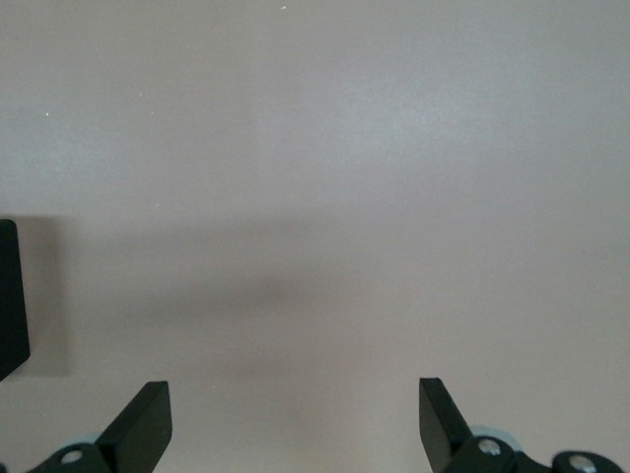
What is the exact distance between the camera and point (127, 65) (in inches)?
22.97

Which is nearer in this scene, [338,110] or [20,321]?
[338,110]

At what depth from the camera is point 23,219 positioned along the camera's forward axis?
63.2cm

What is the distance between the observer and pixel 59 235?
634 mm

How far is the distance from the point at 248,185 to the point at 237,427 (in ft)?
1.260

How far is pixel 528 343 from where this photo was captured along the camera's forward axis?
623mm

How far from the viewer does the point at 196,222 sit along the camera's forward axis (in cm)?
61.9

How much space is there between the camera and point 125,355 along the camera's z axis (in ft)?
2.178

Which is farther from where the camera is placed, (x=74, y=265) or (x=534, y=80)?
(x=74, y=265)

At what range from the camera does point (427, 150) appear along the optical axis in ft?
1.909

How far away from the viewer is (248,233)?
0.618 m

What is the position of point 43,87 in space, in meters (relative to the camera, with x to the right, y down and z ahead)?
(-0.382, -0.210, 0.595)

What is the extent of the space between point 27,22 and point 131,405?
0.651 meters

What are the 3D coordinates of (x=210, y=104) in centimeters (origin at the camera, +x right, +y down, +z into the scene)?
(-14.5, -18.3, 58.7)

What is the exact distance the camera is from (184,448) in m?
0.687

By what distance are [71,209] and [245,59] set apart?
1.101 ft

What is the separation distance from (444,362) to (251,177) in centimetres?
39.8

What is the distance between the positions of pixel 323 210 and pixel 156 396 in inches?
18.31

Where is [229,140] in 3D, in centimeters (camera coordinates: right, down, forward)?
(-12.0, -13.4, 59.5)

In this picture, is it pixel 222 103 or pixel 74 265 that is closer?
pixel 222 103

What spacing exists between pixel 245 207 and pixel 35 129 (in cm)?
32.1
